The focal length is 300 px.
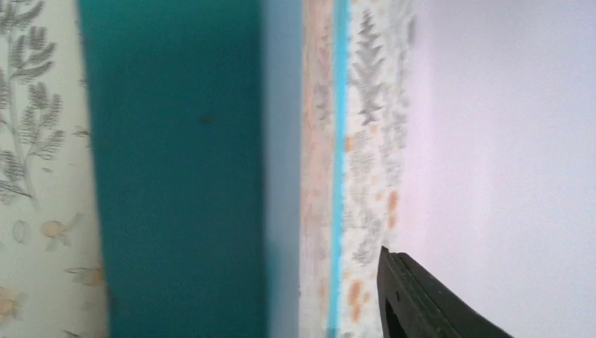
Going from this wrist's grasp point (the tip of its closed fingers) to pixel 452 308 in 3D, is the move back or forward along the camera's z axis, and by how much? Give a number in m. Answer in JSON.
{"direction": "back", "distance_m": 0.037}

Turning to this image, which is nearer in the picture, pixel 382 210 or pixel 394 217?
pixel 382 210

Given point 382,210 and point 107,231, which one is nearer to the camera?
point 107,231

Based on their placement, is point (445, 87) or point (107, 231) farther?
point (445, 87)

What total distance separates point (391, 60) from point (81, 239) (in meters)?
0.472

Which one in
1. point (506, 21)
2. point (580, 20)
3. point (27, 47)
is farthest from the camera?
point (506, 21)

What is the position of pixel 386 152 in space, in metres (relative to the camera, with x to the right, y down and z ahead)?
(0.148, -0.032, 0.510)

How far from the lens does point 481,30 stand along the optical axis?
0.483m

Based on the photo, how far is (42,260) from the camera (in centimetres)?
15.6

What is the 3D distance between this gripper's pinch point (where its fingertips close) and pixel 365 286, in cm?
44.4

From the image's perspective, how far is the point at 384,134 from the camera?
0.495m

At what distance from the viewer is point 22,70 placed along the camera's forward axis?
0.468ft

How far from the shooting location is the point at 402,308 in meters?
0.074

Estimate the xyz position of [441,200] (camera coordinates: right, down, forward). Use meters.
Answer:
(0.251, 0.051, 0.533)

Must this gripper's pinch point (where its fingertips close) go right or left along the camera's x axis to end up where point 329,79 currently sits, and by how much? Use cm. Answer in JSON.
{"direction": "right", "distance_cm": 3.1}

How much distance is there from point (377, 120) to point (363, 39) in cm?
12.2

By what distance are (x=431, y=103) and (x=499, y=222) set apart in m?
0.228

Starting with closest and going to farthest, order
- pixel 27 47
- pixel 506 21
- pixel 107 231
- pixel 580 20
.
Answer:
pixel 27 47
pixel 107 231
pixel 580 20
pixel 506 21

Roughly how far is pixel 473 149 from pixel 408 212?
0.518ft

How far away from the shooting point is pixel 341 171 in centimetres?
39.0

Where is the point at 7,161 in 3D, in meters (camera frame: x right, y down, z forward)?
(-0.139, -0.005, 0.142)

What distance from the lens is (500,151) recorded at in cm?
47.5

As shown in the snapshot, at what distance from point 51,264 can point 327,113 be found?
0.270 metres

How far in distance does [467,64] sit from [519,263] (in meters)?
0.329

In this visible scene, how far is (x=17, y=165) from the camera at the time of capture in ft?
0.475

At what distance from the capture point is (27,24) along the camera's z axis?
0.143 meters

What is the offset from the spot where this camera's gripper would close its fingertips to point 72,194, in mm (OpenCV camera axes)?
(-126, -21, 68)
